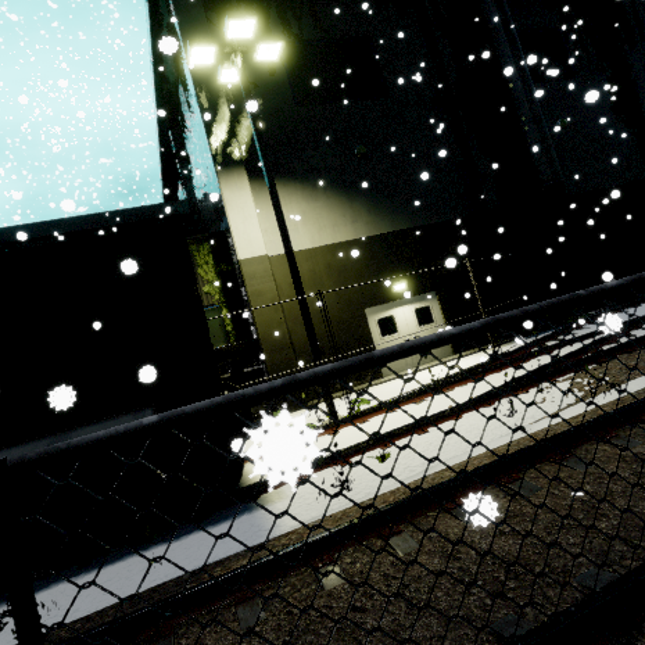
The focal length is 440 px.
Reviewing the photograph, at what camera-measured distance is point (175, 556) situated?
207 inches

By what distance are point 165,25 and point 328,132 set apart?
25.1ft

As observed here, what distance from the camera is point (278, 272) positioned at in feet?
48.6

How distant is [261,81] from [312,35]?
2.98m

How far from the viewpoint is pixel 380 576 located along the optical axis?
382 centimetres

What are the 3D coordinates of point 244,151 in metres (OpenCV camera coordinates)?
(-2.70, -5.90, 14.86)

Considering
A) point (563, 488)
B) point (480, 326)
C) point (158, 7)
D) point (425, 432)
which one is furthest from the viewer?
point (158, 7)

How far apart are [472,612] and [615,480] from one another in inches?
87.1

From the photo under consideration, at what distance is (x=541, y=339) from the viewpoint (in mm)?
12735

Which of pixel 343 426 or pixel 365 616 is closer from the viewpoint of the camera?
pixel 365 616

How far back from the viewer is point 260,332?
1394 centimetres

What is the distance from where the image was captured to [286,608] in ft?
12.2

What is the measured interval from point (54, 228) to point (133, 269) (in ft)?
65.3

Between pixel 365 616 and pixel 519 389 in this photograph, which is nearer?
pixel 365 616

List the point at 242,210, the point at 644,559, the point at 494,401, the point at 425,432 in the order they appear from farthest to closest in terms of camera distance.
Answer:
1. the point at 242,210
2. the point at 494,401
3. the point at 425,432
4. the point at 644,559

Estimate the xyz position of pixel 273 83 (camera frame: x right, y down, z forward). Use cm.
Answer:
(-177, -862, 1544)

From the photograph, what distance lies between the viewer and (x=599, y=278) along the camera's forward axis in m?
19.3

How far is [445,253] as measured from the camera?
16979 millimetres

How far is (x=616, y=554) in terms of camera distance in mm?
3355

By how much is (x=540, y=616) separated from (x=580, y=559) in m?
0.69

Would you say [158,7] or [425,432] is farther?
[158,7]

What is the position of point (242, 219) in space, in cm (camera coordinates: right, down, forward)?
(-262, -335, 1409)

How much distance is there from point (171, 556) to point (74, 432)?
6.27 feet
